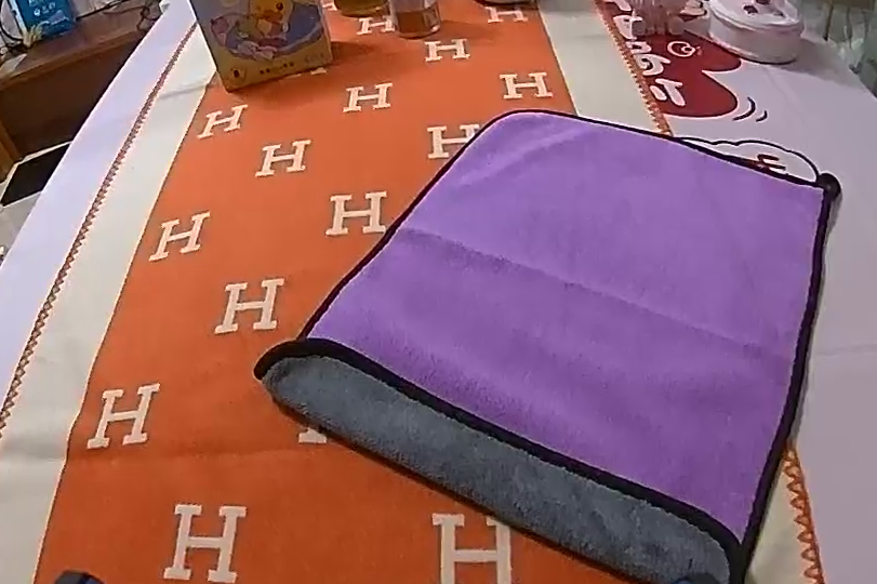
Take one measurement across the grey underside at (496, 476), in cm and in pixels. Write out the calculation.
Actual size ≈ 3.9 cm
Edge pixels: (482, 508), (512, 443)
Apparent size = √((512 − 482)² + (508 − 443)²) = 72 px
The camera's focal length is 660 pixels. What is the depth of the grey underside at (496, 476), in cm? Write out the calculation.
Distance = focal length × actual size / apparent size = 660 × 3.9 / 72 = 35.8 cm
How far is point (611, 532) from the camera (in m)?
0.305
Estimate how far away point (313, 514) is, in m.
0.357
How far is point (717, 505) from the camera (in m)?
0.307
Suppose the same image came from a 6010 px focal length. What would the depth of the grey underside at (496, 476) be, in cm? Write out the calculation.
Distance = focal length × actual size / apparent size = 6010 × 3.9 / 72 = 325.5 cm
